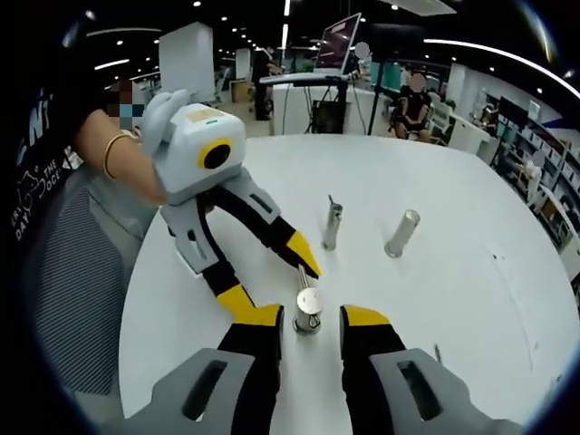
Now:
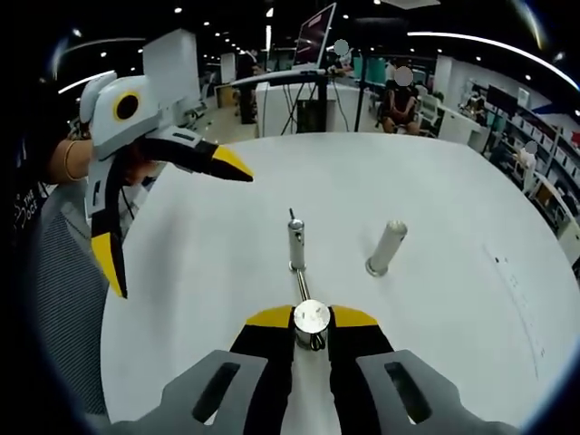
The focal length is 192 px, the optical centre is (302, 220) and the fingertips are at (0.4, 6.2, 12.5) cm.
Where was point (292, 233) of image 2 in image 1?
[333, 213]
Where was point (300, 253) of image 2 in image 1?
[334, 232]
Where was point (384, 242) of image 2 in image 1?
[401, 229]
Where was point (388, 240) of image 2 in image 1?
[404, 227]
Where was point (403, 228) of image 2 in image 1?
[417, 218]
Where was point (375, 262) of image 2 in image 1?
[393, 246]
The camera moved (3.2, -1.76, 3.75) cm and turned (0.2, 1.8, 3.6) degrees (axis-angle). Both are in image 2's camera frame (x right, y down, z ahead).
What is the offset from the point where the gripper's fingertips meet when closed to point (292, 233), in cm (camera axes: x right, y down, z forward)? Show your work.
Same point in image 1: (333, 213)
Lens distortion: small
Corrected for the turn = (333, 213) rotated by (-0.2, -1.8, -3.6) degrees = (326, 212)
Disparity in x = 326 - 292 = 34 px
Pixels from centre = 326 - 302 = 24 px
Depth = (focal length * move right - pixels from centre * move ahead) / disparity = (192 * 3.2 - 24 * 3.75) / 34 = (614.4 - 90) / 34 = 524.4 / 34 = 15.4 cm
Right of the camera = (x - centre x) * depth / focal length = (292 - 302) * 15.4 / 192 = -0.8 cm
Down from the camera = (y - centre y) * depth / focal length = (233 - 220) * 15.4 / 192 = 1.0 cm
From the fingertips = (right, down, depth) - fingertips = (-0.8, 1.0, 15.4) - (0.4, 6.2, 12.5) = (-1.2, -5.2, 2.9) cm
Is that point where the fingertips would close? no
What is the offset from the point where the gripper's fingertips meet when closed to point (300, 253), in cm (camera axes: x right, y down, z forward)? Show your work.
Same point in image 1: (334, 232)
Lens distortion: small
Corrected for the turn = (334, 232) rotated by (-0.2, -1.8, -3.6) degrees = (329, 231)
Disparity in x = 329 - 300 = 29 px
Pixels from centre = 329 - 302 = 27 px
Depth = (focal length * move right - pixels from centre * move ahead) / disparity = (192 * 3.2 - 27 * 3.75) / 29 = (614.4 - 101.25) / 29 = 513.15 / 29 = 17.7 cm
Right of the camera = (x - centre x) * depth / focal length = (300 - 302) * 17.7 / 192 = -0.2 cm
Down from the camera = (y - centre y) * depth / focal length = (253 - 220) * 17.7 / 192 = 3.0 cm
From the fingertips = (right, down, depth) - fingertips = (-0.2, 3.0, 17.7) - (0.4, 6.2, 12.5) = (-0.6, -3.2, 5.2) cm
Is that point where the fingertips would close? no
